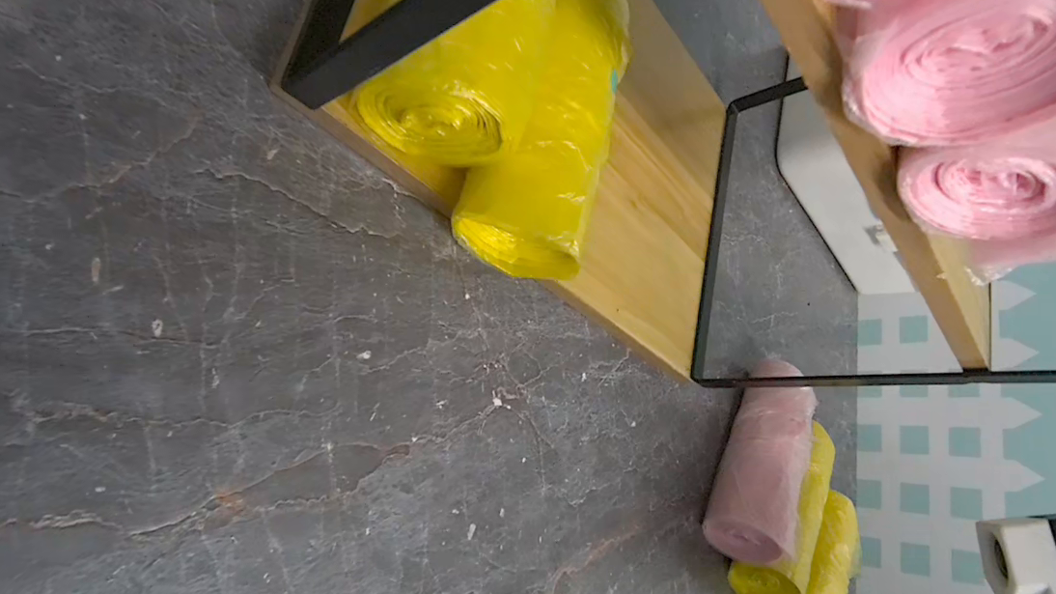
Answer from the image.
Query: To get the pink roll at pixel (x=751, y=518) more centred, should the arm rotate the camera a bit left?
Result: no
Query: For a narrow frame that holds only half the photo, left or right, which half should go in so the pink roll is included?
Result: right
